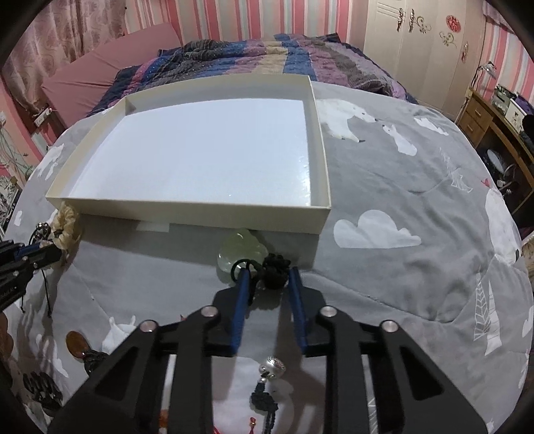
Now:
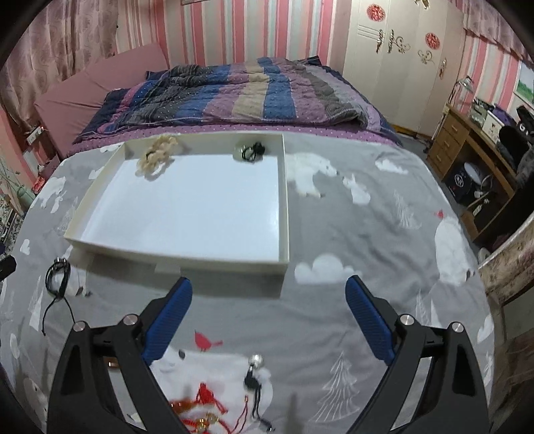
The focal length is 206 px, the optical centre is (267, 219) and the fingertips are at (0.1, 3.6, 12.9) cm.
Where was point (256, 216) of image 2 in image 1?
[279, 156]
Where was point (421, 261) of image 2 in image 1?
[480, 231]
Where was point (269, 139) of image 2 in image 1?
[293, 81]
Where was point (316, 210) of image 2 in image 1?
[356, 155]
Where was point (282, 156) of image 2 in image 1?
[311, 96]
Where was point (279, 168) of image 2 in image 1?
[307, 109]
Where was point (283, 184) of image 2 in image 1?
[314, 122]
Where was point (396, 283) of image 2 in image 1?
[458, 256]
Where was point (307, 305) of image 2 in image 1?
[353, 281]
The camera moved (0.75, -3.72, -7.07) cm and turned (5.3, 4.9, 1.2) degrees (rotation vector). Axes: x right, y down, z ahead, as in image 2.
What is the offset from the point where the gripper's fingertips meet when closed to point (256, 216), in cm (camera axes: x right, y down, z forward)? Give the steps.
Match in image 1: (279, 156)
Lens distortion: small
Corrected for the turn = (279, 156) rotated by (-5.3, -4.9, -1.2) degrees = (260, 176)
Parallax in y = 176 - 216 = -40 px
Pixels from centre = 176 - 219 = -43 px
Depth = (focal length * move down - pixels from centre * move ahead) / parallax = (206 * (-3.72) - (-43) * (-7.07)) / (-40) = (-766.32 - 304.01) / (-40) = -1070.33 / (-40) = 26.8 cm
Right of the camera = (x - centre x) * depth / focal length = (256 - 267) * 26.8 / 206 = -1.4 cm
Down from the camera = (y - centre y) * depth / focal length = (216 - 219) * 26.8 / 206 = -0.4 cm
From the fingertips = (right, down, depth) - fingertips = (-1.4, -0.4, 26.8) - (0.1, 3.6, 12.9) = (-1.5, -4.0, 13.9) cm
Is that point where the fingertips would close? no
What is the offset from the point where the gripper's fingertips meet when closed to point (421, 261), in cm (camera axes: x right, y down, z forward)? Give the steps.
Match in image 1: (480, 231)
Lens distortion: too large to triangulate
Depth by eye ~ 22.6 cm
Right of the camera ~ 21.8 cm
Down from the camera ~ 5.9 cm
From the fingertips = (right, down, depth) - fingertips = (21.8, 5.9, 22.6) - (0.1, 3.6, 12.9) = (21.7, 2.3, 9.7) cm
Is that point where the fingertips would close? no
